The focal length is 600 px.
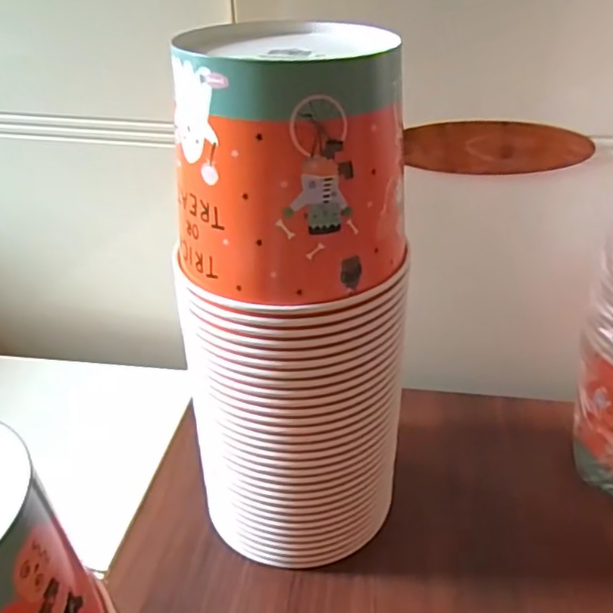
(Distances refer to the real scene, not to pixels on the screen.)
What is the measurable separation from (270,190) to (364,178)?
0.054 metres

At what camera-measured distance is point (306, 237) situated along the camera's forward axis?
340 mm

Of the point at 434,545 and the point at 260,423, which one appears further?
the point at 434,545

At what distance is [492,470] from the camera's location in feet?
1.839

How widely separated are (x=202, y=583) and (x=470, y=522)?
0.228 metres

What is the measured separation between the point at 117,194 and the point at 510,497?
0.721 meters

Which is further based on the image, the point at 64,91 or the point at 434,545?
the point at 64,91

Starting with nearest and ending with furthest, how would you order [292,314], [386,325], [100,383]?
[292,314] < [386,325] < [100,383]

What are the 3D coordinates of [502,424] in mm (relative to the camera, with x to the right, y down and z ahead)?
(202, 122, 614)

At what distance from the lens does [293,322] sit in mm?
359

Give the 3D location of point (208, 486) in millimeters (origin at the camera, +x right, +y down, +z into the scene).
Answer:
(-82, 151, 506)

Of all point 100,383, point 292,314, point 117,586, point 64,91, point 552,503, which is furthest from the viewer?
point 64,91

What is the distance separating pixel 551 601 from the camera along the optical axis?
0.449 metres

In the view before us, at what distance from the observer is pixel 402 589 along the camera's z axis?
1.493ft

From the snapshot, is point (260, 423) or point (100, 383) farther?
point (100, 383)

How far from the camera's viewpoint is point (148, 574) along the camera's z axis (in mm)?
470

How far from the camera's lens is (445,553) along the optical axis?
0.483m

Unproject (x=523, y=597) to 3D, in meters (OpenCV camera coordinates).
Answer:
(0.166, 0.222, 0.452)

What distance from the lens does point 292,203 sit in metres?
0.329

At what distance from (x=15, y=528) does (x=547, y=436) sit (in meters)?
0.501

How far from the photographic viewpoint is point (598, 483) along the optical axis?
53.6 centimetres

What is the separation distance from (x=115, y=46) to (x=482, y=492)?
848mm

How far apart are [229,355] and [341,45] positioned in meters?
0.206
